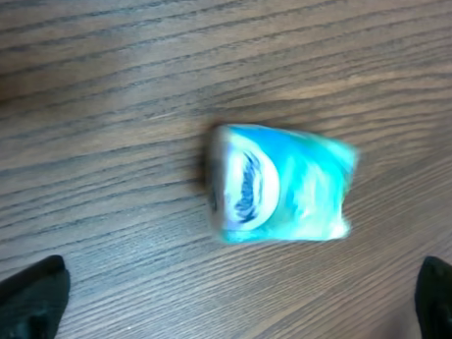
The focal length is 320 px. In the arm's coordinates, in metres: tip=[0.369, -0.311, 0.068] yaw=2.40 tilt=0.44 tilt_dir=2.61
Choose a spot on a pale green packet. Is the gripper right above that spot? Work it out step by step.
Pale green packet: at (280, 173)
Spot straight below the gripper: (163, 181)
Offset right in the image ~ 0.050 m
Offset up in the image ~ 0.008 m
Image right, in the arm's axes = (cos(yaw), sin(yaw)) = (cos(2.40), sin(2.40)) = (-0.737, 0.675)
Image up, in the arm's axes = (-sin(yaw), cos(yaw)) = (-0.675, -0.737)
Move = offset right * image right + offset up * image up = 0.050 * (-0.737, 0.675) + 0.008 * (-0.675, -0.737) = (-0.042, 0.028) m
Target = tip + move = (0.369, -0.311) + (-0.042, 0.028) = (0.327, -0.283) m
Distance to move = sqrt((-0.042)**2 + 0.028**2) = 0.050 m
Lined up (within 0.02 m)? 0.050 >= 0.02, so no
